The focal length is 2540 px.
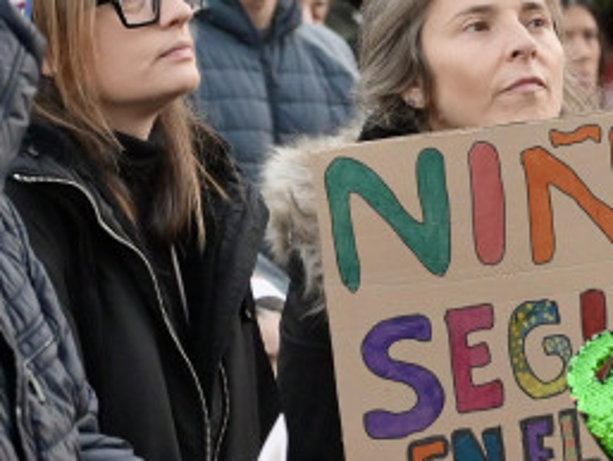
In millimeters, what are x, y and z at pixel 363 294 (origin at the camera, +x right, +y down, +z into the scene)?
(80, 90, 3547)

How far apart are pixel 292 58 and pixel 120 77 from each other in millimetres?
3424

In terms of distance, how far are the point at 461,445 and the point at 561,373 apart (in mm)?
181

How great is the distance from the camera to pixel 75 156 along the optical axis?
11.7ft

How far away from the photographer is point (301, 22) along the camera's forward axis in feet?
23.7

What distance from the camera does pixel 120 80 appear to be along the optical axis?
3.63 metres

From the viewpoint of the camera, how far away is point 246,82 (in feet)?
22.4

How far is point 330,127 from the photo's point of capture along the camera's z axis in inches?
273

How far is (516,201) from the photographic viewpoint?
3.61m

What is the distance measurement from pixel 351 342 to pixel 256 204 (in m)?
0.34

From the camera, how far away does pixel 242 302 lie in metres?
3.69

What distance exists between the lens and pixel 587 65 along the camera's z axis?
7902 mm

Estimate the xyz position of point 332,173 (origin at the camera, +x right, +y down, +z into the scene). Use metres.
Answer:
(0.04, -0.08, 3.55)

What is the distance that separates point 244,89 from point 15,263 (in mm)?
3774

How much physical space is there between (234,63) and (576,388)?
3501mm

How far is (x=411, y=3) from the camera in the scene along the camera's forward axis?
152 inches

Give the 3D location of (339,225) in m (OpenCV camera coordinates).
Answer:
(0.05, -0.01, 3.55)

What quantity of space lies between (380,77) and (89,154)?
53cm
